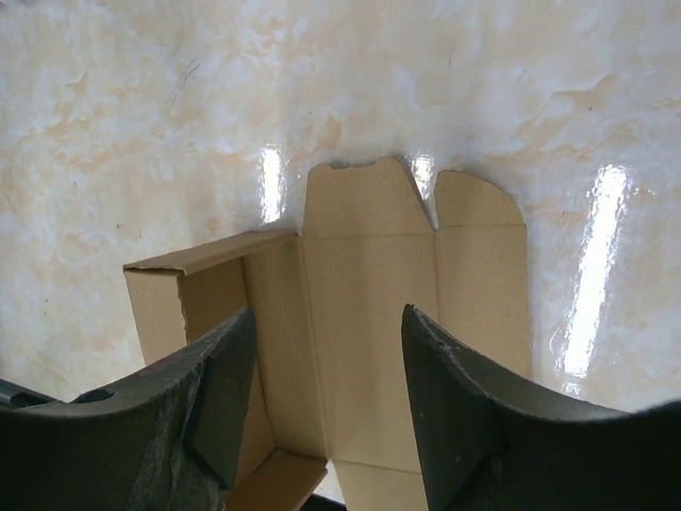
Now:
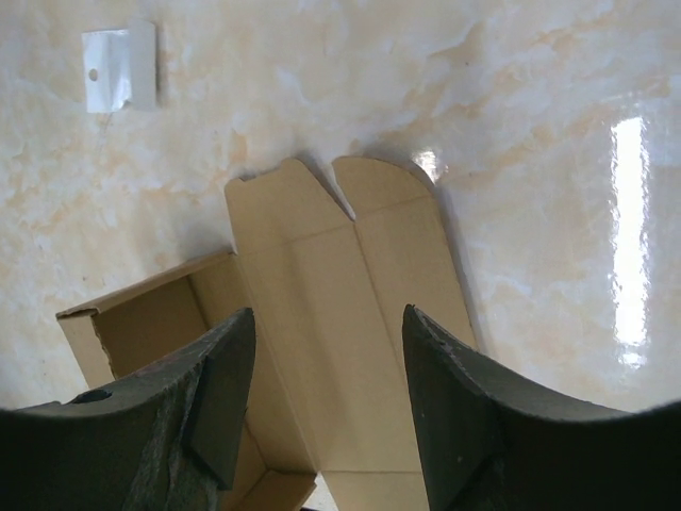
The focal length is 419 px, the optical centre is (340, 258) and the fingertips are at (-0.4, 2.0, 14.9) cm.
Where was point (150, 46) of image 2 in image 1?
[260, 9]
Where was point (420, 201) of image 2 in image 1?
[511, 228]
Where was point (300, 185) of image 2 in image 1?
[392, 186]
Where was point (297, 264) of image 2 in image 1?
[364, 260]
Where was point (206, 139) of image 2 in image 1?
[298, 117]
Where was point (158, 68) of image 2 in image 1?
[263, 33]
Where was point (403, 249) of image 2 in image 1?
[480, 268]
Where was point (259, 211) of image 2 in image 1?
[339, 201]
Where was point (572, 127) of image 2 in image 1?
[674, 190]
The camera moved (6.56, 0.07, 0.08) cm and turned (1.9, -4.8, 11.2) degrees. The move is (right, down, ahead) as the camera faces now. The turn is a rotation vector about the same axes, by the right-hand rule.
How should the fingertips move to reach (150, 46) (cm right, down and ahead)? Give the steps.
Same point in image 1: (260, 9)
Lens distortion: small
Without the rotation = (260, 9) rotated by (-1.9, 4.8, -11.2) degrees = (253, 47)
Disparity in x = 253 - 150 = 103 px
Pixels from centre = 253 - 340 = -87 px
Depth = (focal length * move right - pixels from centre * move ahead) / disparity = (419 * 6.56 - (-87) * 0.08) / 103 = (2748.64 - (-6.96)) / 103 = 2755.6 / 103 = 26.8 cm
Right of the camera: about -12.3 cm
Down from the camera: about -13.8 cm
From the fingertips = (right, down, depth) - fingertips = (-12.3, -13.8, 26.8) - (-0.4, 2.0, 14.9) = (-11.9, -15.8, 11.9) cm
If I closed now, would that point be between the fingertips? no
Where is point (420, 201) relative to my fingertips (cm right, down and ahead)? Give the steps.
Same point in image 1: (511, 228)
Lens distortion: small
Without the rotation = (511, 228) rotated by (-1.9, 4.8, -11.2) degrees = (544, 204)
Disparity in x = 544 - 420 = 124 px
Pixels from centre = 544 - 340 = 204 px
Depth = (focal length * move right - pixels from centre * move ahead) / disparity = (419 * 6.56 - 204 * 0.08) / 124 = (2748.64 - 16.32) / 124 = 2732.32 / 124 = 22.0 cm
Right of the camera = (x - centre x) * depth / focal length = (420 - 340) * 22.0 / 419 = 4.2 cm
Down from the camera = (y - centre y) * depth / focal length = (201 - 258) * 22.0 / 419 = -3.0 cm
From the fingertips = (right, down, depth) - fingertips = (4.2, -3.0, 22.0) - (-0.4, 2.0, 14.9) = (4.6, -5.0, 7.1) cm
If I closed now, would that point be between the fingertips? no
